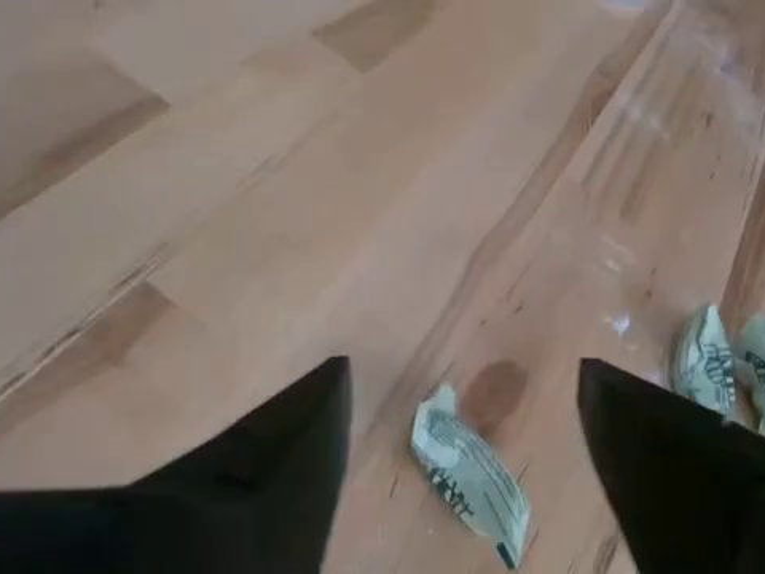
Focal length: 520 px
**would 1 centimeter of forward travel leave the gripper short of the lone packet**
Yes.

